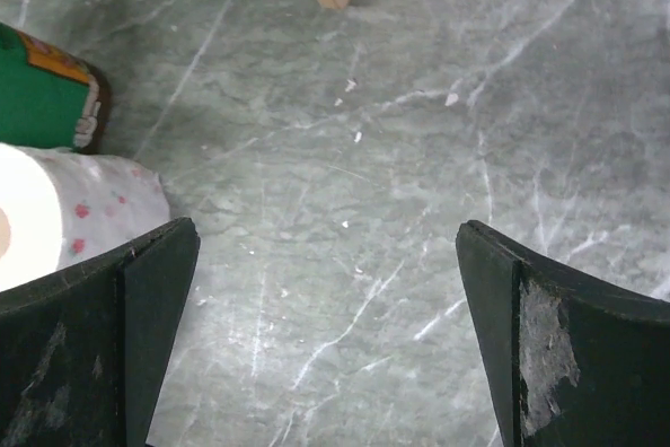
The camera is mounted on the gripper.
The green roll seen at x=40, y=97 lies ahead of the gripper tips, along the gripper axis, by 15.9 cm.
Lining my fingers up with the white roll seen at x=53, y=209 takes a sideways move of 16.8 cm left.
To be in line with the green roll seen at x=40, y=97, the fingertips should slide 21.5 cm left.
